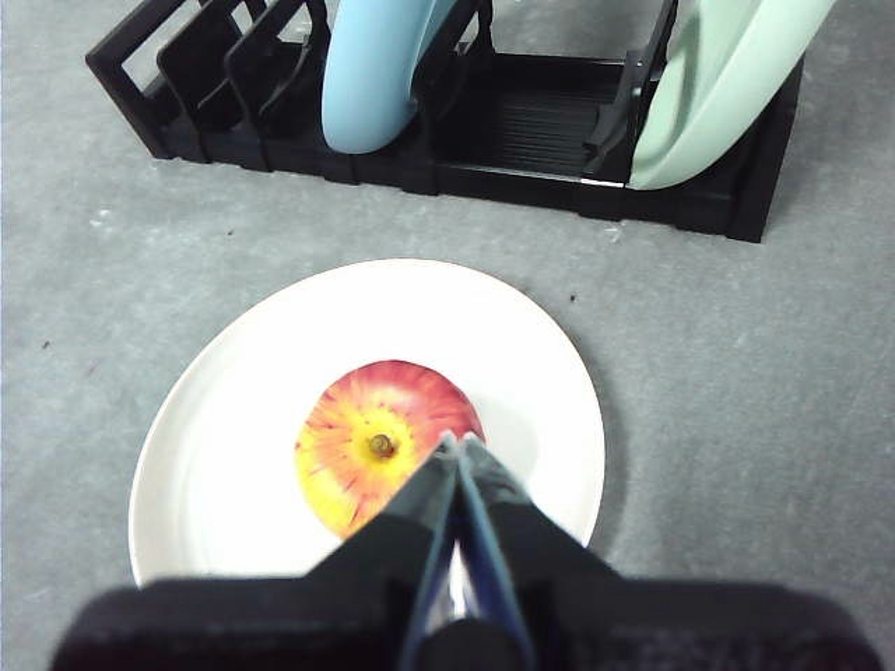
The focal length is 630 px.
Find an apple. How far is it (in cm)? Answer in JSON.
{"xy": [375, 463], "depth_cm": 21.9}
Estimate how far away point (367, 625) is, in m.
0.05
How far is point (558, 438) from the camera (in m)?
0.27
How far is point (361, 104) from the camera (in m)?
0.29
